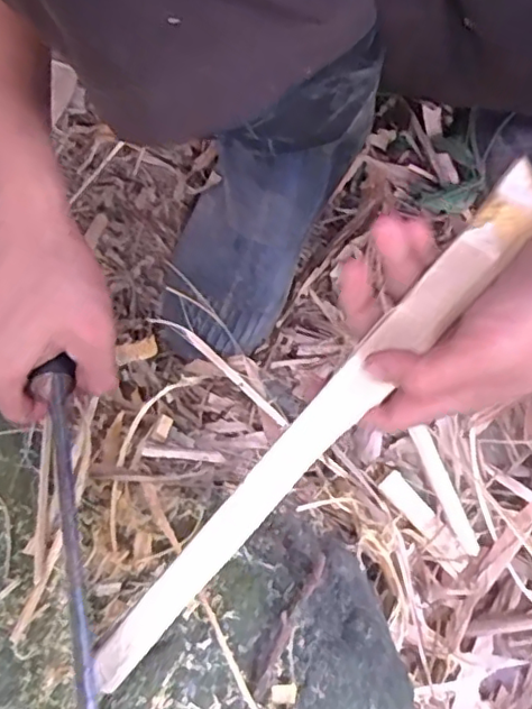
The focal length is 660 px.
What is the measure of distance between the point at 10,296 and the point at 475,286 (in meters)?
0.235

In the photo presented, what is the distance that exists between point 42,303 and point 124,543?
158 mm

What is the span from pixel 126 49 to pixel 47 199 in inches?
5.39

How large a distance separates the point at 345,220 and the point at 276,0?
351 mm

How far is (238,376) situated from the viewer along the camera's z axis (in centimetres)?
49.3

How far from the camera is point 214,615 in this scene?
37.6 centimetres

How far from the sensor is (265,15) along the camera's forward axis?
236 millimetres

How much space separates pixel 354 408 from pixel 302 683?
0.180m

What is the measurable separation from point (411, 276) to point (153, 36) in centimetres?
16.2

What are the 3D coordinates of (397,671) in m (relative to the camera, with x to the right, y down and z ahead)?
(0.085, 0.205, 0.427)

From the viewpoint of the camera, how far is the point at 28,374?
1.176 feet

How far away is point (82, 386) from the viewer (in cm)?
36.5

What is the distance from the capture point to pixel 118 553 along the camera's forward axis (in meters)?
0.396

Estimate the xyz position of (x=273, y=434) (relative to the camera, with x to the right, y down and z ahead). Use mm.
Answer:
(6, 61, 504)

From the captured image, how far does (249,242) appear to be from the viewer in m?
0.505

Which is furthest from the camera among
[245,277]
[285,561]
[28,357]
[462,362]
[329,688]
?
[245,277]

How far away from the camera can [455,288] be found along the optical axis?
31.6 centimetres

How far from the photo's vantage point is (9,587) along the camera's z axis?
1.211 feet

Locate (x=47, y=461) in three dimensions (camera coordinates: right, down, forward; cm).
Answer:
(-14.0, 6.9, 42.3)

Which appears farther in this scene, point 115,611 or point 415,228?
point 115,611

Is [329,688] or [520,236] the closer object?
[520,236]

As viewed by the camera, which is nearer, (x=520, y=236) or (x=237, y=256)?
(x=520, y=236)

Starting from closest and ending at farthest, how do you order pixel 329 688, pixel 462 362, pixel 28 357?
pixel 462 362
pixel 28 357
pixel 329 688
